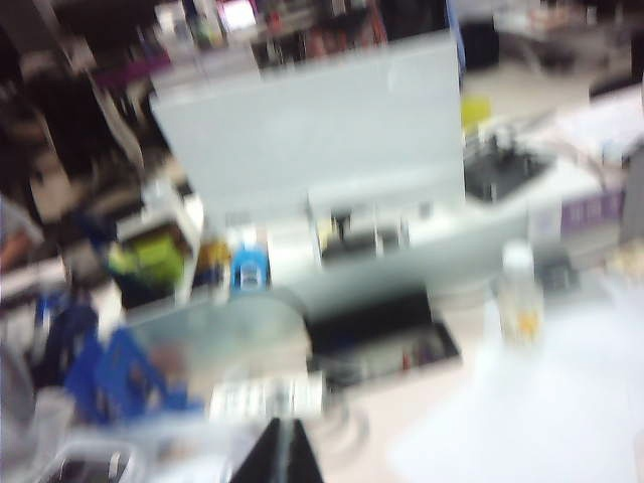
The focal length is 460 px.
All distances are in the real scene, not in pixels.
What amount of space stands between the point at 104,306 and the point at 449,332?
0.762 metres

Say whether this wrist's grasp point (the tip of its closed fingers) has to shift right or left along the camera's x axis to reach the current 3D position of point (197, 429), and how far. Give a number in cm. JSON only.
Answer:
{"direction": "left", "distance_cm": 20.1}

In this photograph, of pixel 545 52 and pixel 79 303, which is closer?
pixel 79 303

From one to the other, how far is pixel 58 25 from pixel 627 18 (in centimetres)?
405.7

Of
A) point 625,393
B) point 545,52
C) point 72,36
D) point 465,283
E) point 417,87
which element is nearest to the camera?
point 625,393

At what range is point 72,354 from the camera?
902 millimetres

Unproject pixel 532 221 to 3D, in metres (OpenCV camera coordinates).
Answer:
(0.351, -0.036, 0.795)

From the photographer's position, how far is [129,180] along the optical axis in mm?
3498

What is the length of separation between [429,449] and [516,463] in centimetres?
11.8

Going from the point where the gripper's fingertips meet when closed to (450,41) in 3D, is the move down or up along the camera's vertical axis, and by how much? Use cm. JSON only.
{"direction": "up", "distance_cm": 35.7}

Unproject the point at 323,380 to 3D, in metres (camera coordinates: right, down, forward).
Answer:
(-0.012, 0.243, 0.804)

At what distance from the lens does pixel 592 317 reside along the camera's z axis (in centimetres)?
77.3

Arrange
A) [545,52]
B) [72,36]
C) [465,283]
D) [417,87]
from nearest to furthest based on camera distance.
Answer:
[417,87], [465,283], [72,36], [545,52]

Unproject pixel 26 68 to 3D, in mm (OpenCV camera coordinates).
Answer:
(-2132, -1220, 3207)

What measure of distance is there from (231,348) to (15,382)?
343mm

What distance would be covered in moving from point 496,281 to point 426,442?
341 mm

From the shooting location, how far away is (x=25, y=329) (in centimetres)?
92.4

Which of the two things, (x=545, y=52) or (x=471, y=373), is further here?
(x=545, y=52)

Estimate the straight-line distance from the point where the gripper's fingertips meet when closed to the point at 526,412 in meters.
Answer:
0.685

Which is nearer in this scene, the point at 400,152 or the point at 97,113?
the point at 400,152

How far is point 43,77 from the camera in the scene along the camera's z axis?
3.270m

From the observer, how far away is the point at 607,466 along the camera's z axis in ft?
1.936

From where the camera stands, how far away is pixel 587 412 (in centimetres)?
65.2

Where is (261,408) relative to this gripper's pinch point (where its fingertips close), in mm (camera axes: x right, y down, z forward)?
(-105, 234, 658)

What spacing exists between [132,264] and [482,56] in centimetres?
392.6

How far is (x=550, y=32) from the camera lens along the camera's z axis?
3.685 metres

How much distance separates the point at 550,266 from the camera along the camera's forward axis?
32.56 inches
